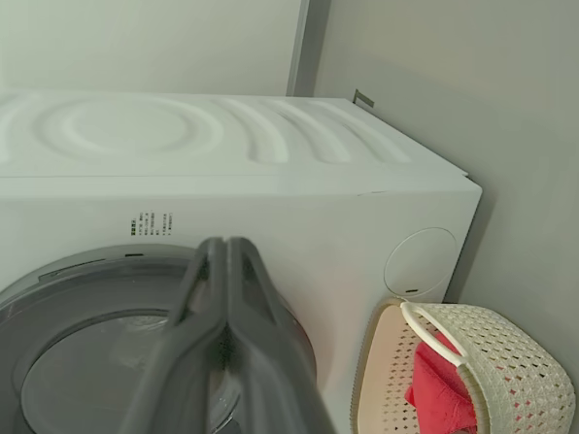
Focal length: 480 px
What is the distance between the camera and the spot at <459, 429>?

0.537 meters

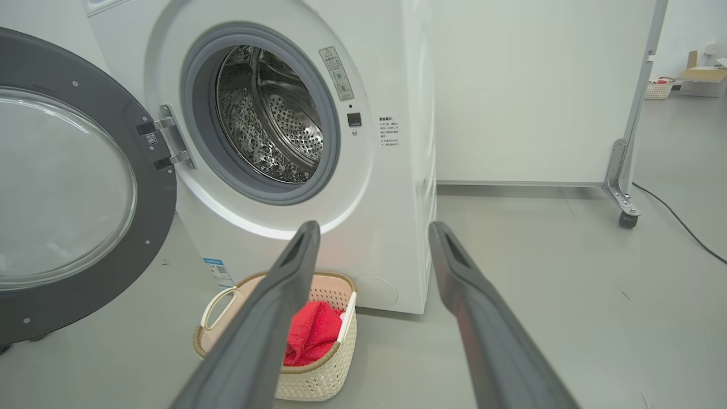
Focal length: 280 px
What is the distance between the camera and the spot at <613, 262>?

0.691 meters

